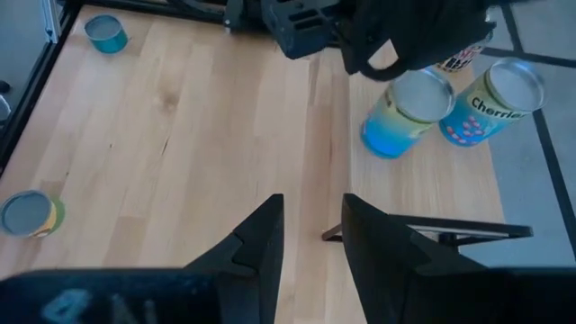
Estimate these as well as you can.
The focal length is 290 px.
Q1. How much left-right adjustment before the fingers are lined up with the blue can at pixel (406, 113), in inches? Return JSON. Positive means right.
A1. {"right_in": 4.1}

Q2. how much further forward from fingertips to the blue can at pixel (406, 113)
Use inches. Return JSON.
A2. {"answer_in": 7.0}

